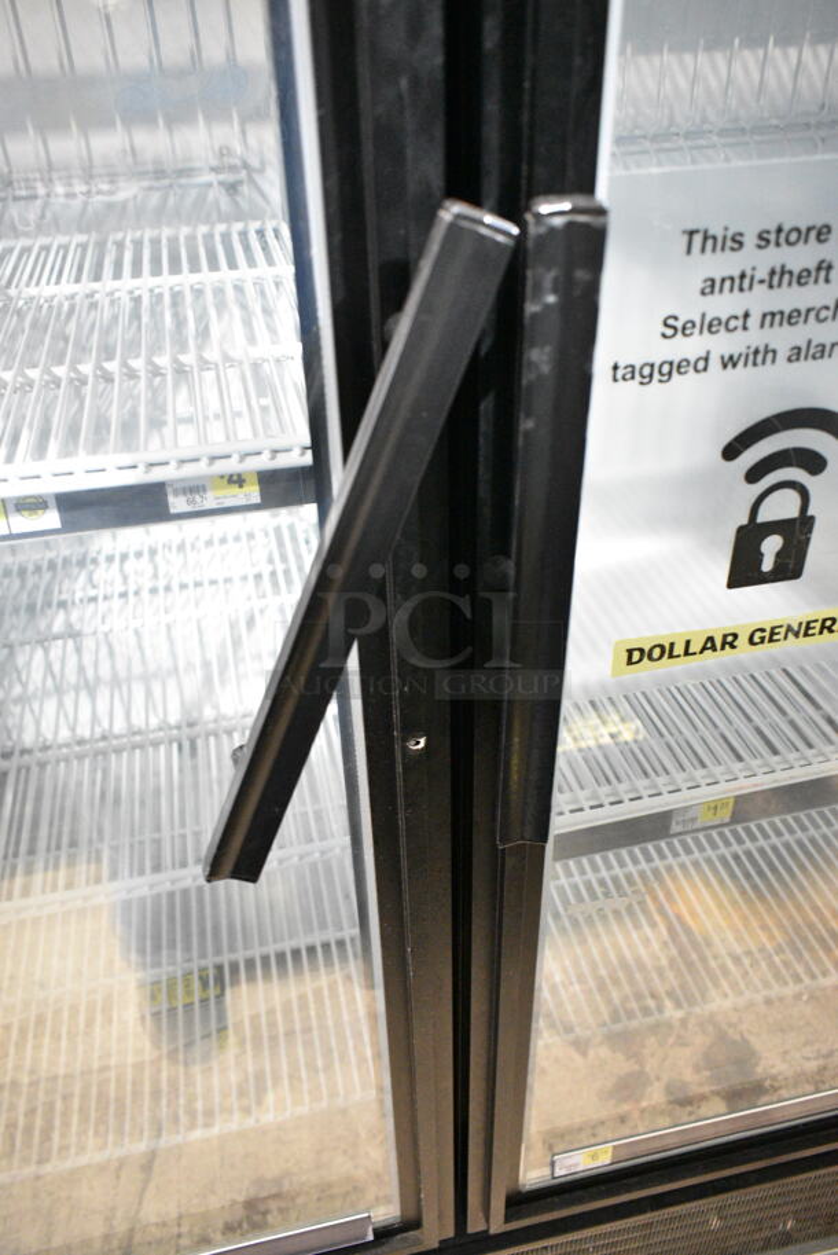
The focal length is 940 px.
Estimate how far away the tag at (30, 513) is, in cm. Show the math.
Edges: (5, 518), (59, 514)
True size ≈ 3.1 cm
Apparent size = √((59 - 5)² + (518 - 514)²) = 54 px
Distance = focal length × true size / apparent size = 940 × 3.1 / 54 = 54.0 cm
